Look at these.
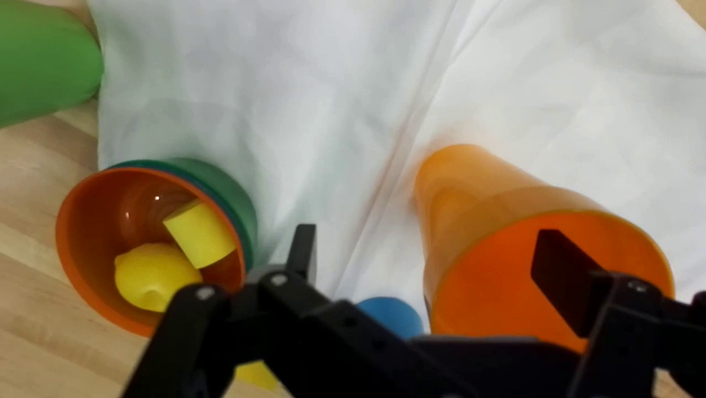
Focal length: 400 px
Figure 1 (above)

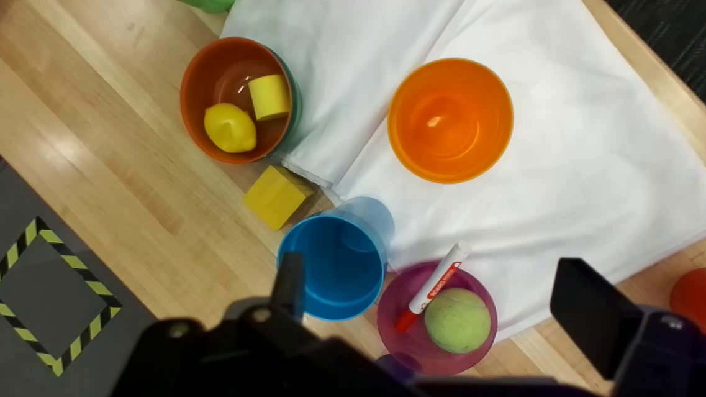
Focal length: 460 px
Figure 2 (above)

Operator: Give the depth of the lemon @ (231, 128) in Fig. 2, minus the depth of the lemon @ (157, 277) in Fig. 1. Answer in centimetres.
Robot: 19.1 centimetres.
